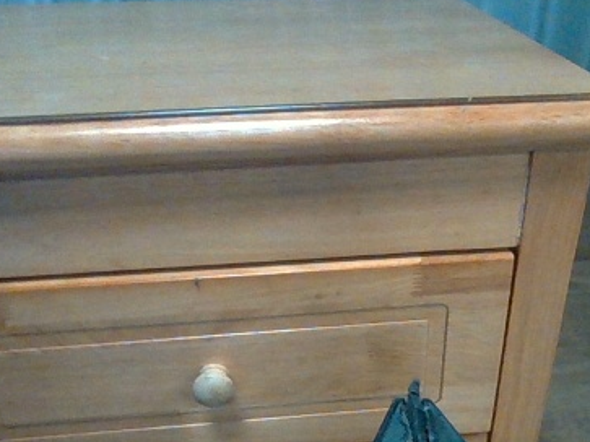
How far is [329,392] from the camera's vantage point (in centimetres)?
42.3

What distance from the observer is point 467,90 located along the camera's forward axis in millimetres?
354

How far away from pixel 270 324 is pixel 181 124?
0.134m

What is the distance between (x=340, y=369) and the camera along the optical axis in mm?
415

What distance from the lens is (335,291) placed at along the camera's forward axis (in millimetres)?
385

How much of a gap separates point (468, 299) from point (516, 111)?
12.1cm

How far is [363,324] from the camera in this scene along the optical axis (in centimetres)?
39.8

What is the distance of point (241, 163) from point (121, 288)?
4.16 inches

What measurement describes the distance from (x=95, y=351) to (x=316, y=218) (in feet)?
0.522

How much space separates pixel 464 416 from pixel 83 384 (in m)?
0.256

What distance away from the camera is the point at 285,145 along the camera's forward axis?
0.332 metres

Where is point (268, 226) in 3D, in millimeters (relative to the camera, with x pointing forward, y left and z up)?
(365, 14, -4)

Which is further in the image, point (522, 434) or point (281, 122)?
point (522, 434)

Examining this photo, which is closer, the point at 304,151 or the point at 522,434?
the point at 304,151

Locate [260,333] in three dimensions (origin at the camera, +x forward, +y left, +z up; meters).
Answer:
(0.397, 0.021, -0.070)

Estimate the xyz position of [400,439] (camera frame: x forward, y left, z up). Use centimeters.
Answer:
(8.4, -1.4, -2.9)

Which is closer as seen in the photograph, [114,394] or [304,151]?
[304,151]

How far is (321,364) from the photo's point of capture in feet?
1.349

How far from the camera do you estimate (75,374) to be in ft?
1.329

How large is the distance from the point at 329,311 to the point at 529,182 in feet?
0.456

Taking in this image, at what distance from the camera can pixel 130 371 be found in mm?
406
